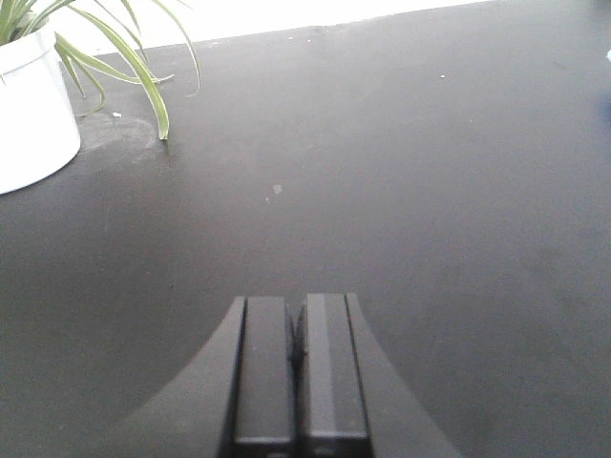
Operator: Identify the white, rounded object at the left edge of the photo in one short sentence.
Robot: It is a plant pot.
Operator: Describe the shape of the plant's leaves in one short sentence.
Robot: The leaves are long, narrow and arching.
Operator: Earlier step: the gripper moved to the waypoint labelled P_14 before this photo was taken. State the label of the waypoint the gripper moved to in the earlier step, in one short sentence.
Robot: The gripper moved to waypoint P_14.
Operator: The spot at (353, 80) or the spot at (281, 143), farther from camera?
Robot: The spot at (353, 80).
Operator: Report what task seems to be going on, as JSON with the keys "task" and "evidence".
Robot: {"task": "unclear", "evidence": "The gripper is over a dark surface and no object is visibly held between its fingers."}
